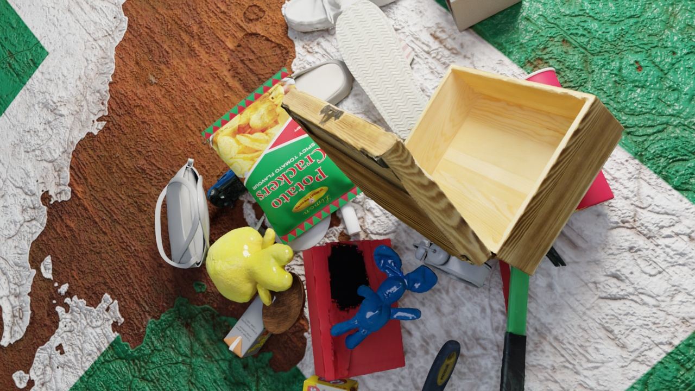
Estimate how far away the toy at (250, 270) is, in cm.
86.6
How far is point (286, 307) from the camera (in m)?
0.828
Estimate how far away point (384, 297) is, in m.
0.694
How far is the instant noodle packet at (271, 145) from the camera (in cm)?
88.4
